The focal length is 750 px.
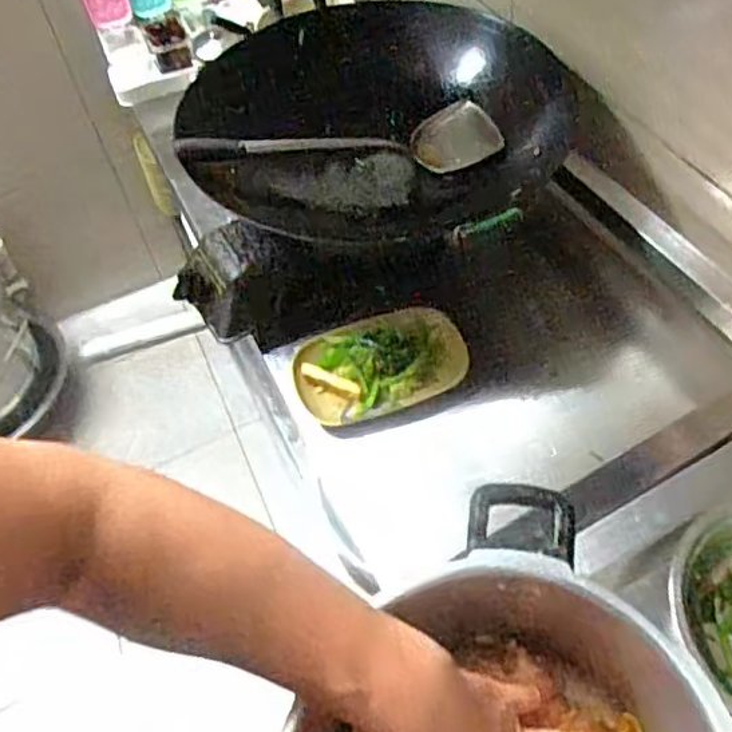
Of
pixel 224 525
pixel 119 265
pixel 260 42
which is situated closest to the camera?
pixel 224 525

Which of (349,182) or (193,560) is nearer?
(193,560)

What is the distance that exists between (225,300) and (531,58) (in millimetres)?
530

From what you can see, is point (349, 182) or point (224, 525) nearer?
point (224, 525)

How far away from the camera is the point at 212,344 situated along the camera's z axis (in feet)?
6.01

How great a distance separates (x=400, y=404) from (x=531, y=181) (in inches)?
13.00

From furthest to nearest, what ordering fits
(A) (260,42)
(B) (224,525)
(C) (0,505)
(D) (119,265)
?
1. (D) (119,265)
2. (A) (260,42)
3. (B) (224,525)
4. (C) (0,505)

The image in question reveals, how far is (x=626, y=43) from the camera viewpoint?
42.52 inches

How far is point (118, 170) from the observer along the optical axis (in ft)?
5.88

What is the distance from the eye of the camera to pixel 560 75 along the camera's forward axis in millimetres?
979

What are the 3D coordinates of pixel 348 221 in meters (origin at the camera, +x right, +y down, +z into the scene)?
(-0.021, -0.188, 0.933)

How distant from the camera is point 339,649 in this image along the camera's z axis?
0.39m

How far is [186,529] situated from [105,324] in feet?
6.16

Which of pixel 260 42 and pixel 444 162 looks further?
pixel 260 42

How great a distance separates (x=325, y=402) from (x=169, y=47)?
0.82 metres

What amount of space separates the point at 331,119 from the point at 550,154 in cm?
40.2

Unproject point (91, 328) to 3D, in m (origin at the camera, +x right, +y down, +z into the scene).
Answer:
(-0.757, -0.123, 2.145)

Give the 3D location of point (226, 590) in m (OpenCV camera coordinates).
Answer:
(-0.064, 0.101, 0.378)

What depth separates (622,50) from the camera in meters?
1.10

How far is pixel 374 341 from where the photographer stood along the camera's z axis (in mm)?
905

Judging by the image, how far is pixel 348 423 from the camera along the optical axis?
0.87 metres

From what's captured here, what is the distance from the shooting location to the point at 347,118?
1.15 m

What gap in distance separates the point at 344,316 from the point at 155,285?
1.23 metres
